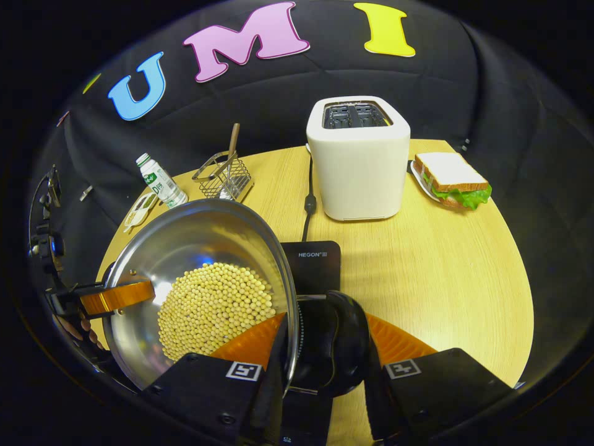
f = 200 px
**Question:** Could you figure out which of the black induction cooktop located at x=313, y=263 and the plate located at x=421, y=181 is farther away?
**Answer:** It's the plate.

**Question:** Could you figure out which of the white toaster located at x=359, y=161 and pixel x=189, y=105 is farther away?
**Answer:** It's pixel x=189, y=105.

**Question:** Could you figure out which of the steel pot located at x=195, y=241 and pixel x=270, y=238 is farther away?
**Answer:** It's the steel pot located at x=195, y=241.

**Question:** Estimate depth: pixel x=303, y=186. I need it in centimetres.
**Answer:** It's about 39.8 cm away.

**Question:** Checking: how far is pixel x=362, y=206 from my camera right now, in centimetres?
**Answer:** Roughly 26.5 cm from the viewpoint.

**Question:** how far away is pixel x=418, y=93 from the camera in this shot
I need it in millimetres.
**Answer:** I'd estimate 426 mm.

